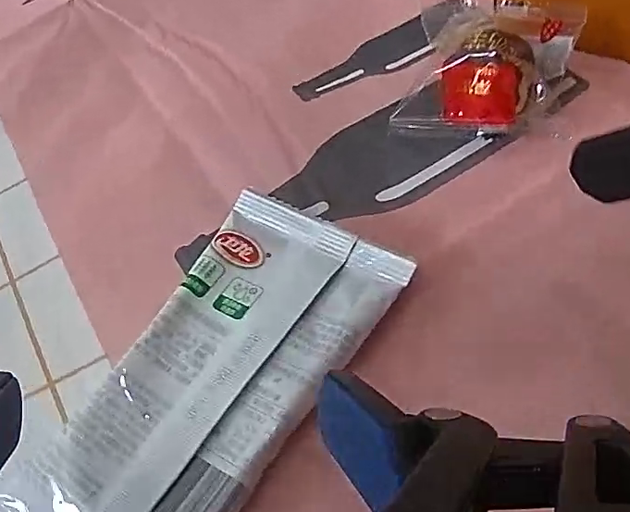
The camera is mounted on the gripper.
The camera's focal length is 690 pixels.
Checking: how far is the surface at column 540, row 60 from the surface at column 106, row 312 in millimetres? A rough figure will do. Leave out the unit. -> 177
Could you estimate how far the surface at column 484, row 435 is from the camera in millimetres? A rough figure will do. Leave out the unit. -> 102
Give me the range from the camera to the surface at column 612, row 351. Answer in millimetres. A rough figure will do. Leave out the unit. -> 192
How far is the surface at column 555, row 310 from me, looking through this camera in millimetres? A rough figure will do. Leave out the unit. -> 202
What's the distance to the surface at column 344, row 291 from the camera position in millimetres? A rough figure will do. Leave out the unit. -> 202
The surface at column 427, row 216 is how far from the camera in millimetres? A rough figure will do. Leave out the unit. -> 229
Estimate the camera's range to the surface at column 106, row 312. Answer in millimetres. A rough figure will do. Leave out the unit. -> 219
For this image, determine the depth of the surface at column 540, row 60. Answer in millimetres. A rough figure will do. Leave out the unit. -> 236
